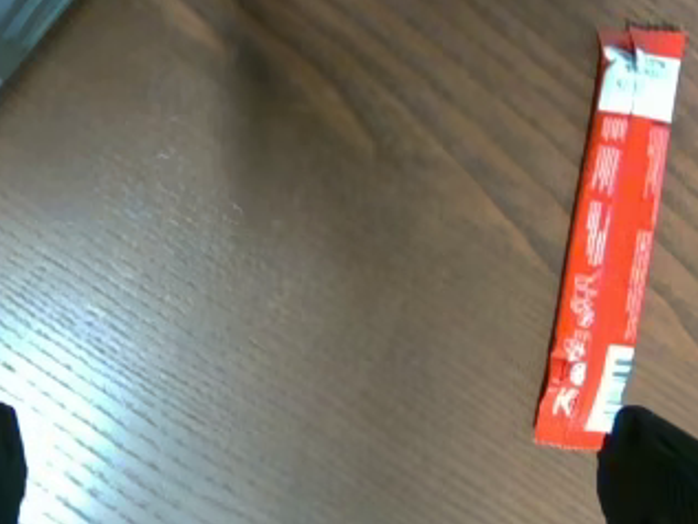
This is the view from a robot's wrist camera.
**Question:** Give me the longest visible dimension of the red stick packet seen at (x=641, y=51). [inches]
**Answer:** around 6.2 in

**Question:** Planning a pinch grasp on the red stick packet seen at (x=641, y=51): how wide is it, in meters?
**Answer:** around 0.029 m

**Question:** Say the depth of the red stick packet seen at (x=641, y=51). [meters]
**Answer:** around 0.262 m

